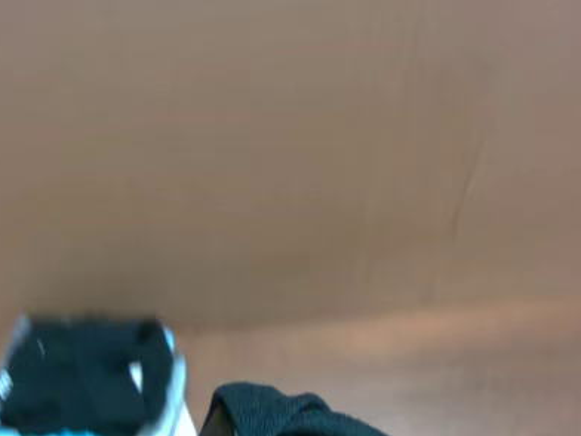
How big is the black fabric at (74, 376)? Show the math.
Actual size ≈ 20.8 cm
Edges: (6, 369), (166, 387)
Size in the image = √((166 − 6)² + (387 − 369)²) = 161 px
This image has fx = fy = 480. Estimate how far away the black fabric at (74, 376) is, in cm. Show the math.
Distance = focal length × actual size / size in the image = 480 × 20.8 / 161 = 62.0 cm
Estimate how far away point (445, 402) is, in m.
0.72
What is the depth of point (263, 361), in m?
0.79
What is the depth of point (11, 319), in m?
0.75
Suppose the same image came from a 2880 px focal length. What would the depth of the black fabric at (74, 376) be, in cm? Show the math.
Distance = focal length × actual size / size in the image = 2880 × 20.8 / 161 = 372.1 cm
